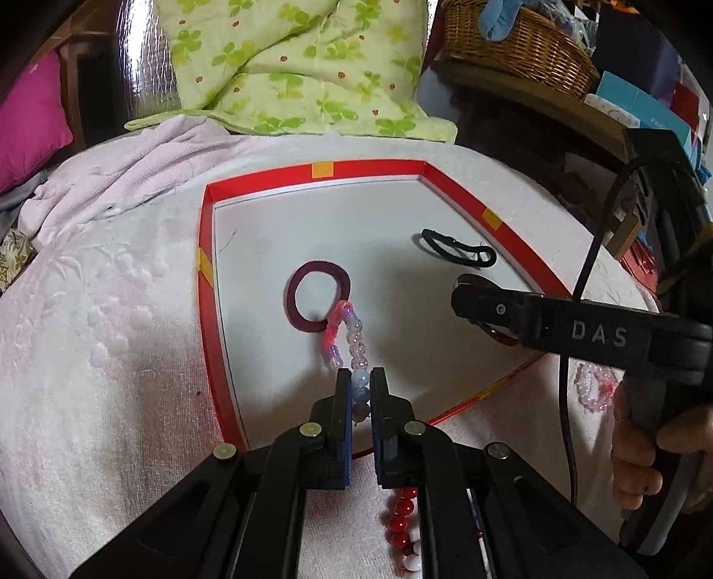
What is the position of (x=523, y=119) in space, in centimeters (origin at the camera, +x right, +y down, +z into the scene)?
(63.8, -70.8, 70.9)

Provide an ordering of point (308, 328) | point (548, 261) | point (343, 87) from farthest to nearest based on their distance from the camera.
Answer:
point (343, 87)
point (548, 261)
point (308, 328)

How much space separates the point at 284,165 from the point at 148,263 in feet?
0.789

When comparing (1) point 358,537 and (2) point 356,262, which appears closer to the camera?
(1) point 358,537

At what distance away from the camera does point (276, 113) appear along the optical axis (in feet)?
1.603

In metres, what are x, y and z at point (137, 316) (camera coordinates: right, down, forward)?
(-0.164, 0.008, 0.156)

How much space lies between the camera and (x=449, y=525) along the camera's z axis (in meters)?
0.041

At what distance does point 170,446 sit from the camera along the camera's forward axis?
0.360 feet

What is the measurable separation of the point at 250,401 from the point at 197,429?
1.45 inches

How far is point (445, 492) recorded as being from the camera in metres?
0.051

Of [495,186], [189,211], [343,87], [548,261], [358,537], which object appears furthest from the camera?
[343,87]

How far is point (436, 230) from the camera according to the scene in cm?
24.9

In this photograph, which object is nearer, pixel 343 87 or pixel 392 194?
pixel 392 194

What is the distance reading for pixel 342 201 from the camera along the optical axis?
0.261 metres

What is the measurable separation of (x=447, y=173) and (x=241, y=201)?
32.2cm

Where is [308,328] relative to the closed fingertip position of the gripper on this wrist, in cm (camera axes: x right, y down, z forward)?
(-2.9, -2.1, 3.2)

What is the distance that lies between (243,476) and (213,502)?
1.6cm

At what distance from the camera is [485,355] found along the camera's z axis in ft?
0.546

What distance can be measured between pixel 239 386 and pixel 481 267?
0.212 meters

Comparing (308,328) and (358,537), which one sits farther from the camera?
(308,328)

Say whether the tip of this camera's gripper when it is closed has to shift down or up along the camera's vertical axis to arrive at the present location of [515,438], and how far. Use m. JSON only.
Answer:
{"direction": "down", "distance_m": 0.047}

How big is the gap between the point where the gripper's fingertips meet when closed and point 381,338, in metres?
0.041

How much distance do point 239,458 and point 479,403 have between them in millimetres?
137

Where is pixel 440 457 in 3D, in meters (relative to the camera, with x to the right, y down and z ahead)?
(0.023, 0.042, 0.064)

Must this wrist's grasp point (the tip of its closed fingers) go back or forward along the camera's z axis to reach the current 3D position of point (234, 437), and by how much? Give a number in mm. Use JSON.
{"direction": "back", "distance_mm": 26}

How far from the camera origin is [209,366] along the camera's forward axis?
4.46 inches

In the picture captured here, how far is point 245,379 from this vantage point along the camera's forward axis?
0.139 meters
